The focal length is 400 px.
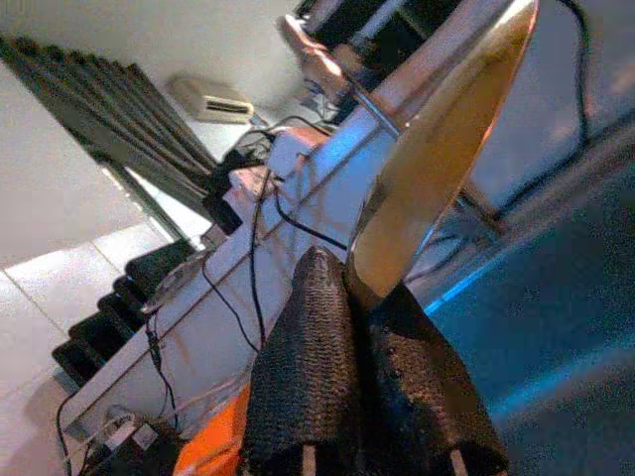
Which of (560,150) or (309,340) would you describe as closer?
(309,340)

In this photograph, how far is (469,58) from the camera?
6.9cm

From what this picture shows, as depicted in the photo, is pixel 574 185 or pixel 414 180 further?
pixel 574 185

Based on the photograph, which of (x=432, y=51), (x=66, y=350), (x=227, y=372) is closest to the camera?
(x=432, y=51)

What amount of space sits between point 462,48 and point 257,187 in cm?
32.3

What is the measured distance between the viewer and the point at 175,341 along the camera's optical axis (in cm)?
68.4

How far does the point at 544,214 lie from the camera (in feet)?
1.405

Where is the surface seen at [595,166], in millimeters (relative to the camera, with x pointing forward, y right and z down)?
(421, 299, -71)

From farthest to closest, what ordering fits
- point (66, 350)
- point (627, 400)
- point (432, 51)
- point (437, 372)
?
point (66, 350), point (432, 51), point (627, 400), point (437, 372)

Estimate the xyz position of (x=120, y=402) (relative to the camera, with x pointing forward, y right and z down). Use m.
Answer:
(0.768, -0.383, 0.332)

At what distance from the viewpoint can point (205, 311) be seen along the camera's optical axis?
0.643 meters

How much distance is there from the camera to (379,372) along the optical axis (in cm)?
6.3

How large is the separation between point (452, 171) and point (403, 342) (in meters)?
0.030

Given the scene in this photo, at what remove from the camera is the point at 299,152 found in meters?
0.510

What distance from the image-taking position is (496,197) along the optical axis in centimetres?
50.0

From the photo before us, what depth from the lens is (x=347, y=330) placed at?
0.067 m

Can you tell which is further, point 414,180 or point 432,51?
point 432,51

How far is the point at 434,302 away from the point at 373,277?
1.376 feet

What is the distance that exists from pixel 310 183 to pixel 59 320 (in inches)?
31.04

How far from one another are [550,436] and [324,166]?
395 mm

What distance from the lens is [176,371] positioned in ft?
2.311

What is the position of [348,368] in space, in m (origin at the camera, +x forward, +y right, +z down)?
(0.062, 0.005, 0.021)
